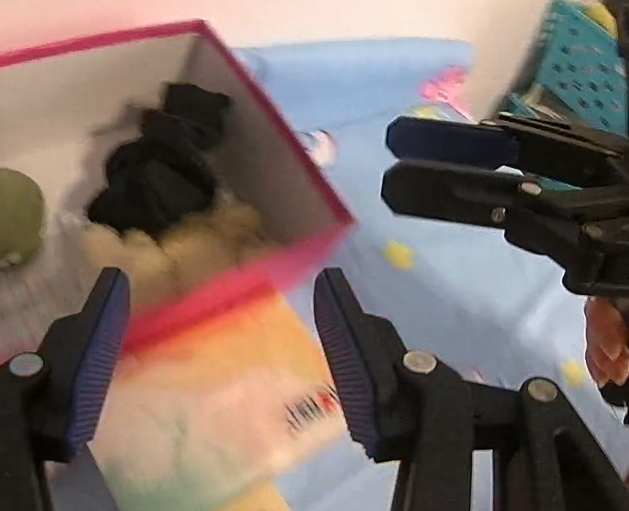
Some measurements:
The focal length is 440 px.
- If you stretched a string from the spot at pixel (173, 64) straight to the spot at pixel (109, 449), how long would it be in inches? No need to be exact. Number only.
= 10
- Quick one: depth of the spot at pixel (454, 55) in inches? No need to be exact. Number only.
= 20
- How far does the spot at pixel (109, 449) lie from the point of view of this shot in inches? No need to be exact. Number only.
= 6
